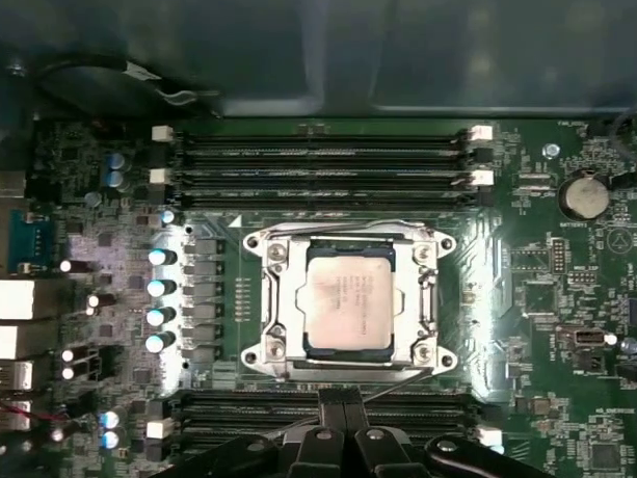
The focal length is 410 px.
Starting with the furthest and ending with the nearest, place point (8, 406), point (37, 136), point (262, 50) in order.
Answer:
point (37, 136)
point (8, 406)
point (262, 50)

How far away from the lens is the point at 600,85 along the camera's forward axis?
0.17 meters

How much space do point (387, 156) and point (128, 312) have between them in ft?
0.49

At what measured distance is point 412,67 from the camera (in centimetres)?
16.0

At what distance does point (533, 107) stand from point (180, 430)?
0.741ft

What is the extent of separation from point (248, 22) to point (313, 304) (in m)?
0.12

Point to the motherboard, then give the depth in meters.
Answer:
[568, 301], 0.198 meters

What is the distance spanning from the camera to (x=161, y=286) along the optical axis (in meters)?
0.19

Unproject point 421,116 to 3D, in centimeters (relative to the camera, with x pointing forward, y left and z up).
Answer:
(20.5, -5.1, 6.1)

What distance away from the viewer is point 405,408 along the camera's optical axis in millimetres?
192

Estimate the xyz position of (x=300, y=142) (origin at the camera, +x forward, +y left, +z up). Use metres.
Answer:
(0.203, 0.009, 0.047)

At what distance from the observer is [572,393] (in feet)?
0.64

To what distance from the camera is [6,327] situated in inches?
6.82

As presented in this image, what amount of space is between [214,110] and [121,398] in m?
0.15

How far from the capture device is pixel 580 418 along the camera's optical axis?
0.19 meters

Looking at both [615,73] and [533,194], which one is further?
[533,194]

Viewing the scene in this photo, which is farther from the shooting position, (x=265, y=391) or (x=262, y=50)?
(x=265, y=391)

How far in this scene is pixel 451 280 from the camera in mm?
199
